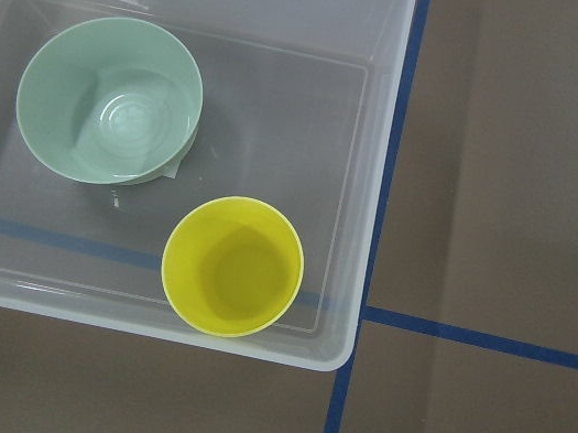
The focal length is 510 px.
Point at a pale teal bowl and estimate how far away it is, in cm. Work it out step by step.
Pixel: (110, 94)
Edge pixels: (109, 18), (109, 183)
Size in pixels = 183 - 18 = 165 px
Actual size: about 11.4 cm
Distance from the camera = focal length * actual size / size in pixels = 510 * 11.4 / 165 = 35.2 cm
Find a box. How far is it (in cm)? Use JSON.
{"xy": [293, 32], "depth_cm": 39.4}
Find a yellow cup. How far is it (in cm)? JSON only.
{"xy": [232, 256], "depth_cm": 36.1}
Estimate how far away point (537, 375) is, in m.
0.359
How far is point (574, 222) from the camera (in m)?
0.390
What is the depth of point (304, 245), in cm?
37.1
